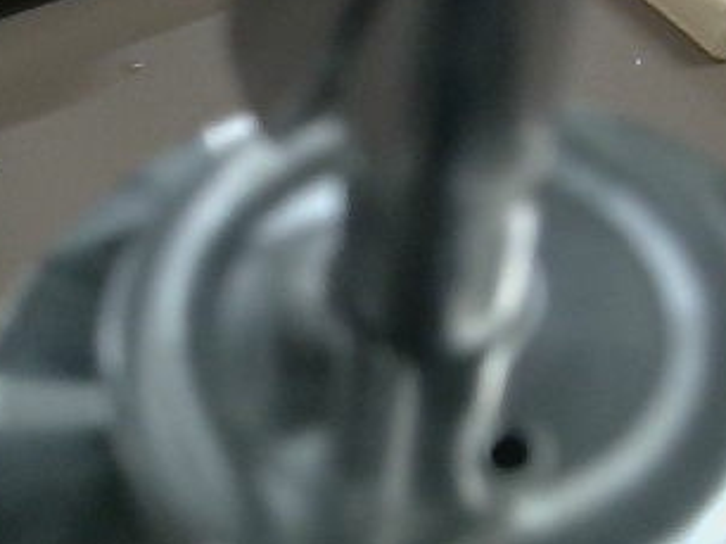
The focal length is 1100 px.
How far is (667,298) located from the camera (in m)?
0.14

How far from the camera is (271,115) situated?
127 mm

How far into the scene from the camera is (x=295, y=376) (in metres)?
0.13

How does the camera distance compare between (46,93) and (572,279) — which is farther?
(46,93)

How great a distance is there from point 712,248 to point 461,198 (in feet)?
0.16

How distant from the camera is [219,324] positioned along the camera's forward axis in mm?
136

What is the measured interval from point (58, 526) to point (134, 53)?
21.5 centimetres

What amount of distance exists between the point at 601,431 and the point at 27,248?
191 millimetres

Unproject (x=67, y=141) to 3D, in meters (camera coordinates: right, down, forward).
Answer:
(-0.081, -0.036, 0.301)

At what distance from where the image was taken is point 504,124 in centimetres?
10.1

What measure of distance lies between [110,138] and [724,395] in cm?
21.2

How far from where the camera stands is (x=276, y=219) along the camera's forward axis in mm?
141

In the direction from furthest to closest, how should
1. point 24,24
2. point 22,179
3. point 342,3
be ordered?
point 24,24, point 22,179, point 342,3

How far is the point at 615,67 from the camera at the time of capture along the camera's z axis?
1.020ft

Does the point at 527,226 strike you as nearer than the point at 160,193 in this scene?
Yes

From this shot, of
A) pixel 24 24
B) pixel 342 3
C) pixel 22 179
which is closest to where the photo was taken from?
pixel 342 3

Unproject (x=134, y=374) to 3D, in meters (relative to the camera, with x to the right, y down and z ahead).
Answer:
(-0.028, 0.013, 0.135)

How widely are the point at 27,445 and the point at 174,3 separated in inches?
8.77

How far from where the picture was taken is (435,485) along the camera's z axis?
0.12 m

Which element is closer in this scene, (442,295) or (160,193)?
(442,295)

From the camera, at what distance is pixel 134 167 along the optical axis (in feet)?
0.97

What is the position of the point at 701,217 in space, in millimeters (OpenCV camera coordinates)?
(44, -7, 143)

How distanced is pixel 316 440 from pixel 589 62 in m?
0.21
